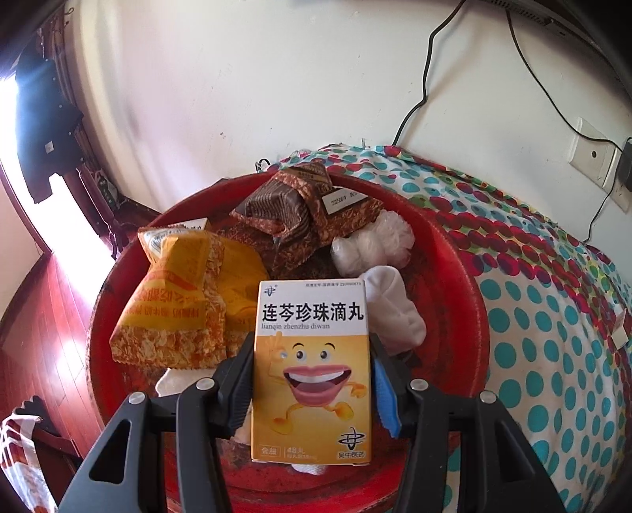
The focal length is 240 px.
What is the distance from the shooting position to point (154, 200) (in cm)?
113.6

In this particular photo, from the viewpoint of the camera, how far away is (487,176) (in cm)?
29.4

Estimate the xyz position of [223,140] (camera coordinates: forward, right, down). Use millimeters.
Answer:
(550, -236, -353)

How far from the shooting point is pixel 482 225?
24.7 centimetres

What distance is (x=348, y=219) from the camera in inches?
7.66

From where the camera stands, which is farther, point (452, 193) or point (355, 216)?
point (452, 193)

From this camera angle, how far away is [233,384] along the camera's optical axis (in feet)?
0.25

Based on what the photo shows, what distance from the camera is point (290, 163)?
1.451 ft

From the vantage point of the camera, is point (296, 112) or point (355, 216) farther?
point (296, 112)

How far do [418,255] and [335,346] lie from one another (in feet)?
0.50

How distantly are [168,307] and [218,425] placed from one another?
0.07 meters

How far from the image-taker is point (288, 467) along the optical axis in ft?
0.38

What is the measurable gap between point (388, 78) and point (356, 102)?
0.07 metres

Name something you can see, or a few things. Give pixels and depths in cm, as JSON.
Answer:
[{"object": "yellow-and-white cardboard medicine box", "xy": [312, 367], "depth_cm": 9.4}, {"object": "round red plastic basin", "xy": [454, 276], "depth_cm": 16.8}]

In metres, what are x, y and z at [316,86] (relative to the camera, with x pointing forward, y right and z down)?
(0.340, 0.008, -0.331)

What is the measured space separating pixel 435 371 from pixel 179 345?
16.6cm

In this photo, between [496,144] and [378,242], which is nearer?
[378,242]

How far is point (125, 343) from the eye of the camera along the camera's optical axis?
0.10 metres
